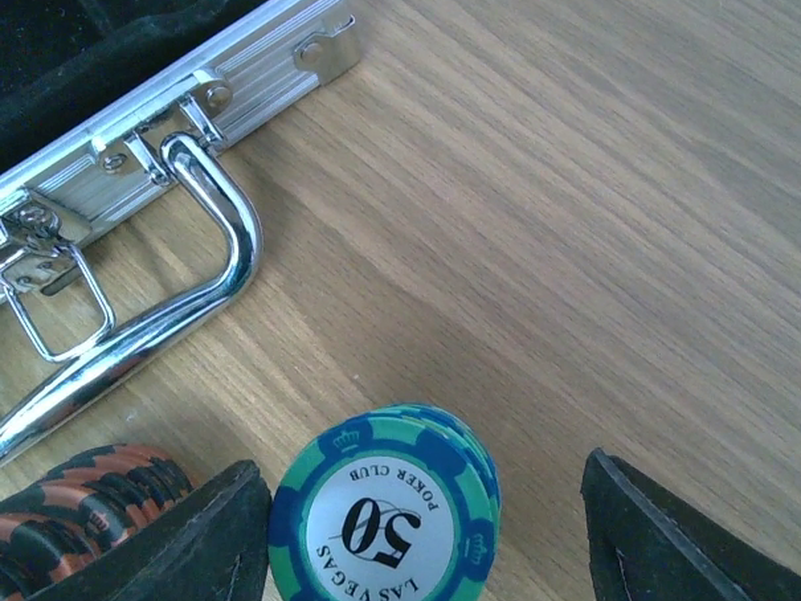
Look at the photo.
The case handle @ x=93, y=372 - right of the hand or not? Yes or no? No.
Is the gripper going to be short of the case handle @ x=93, y=372 even after moving 6 centimeters in the direction it points? Yes or no? No.
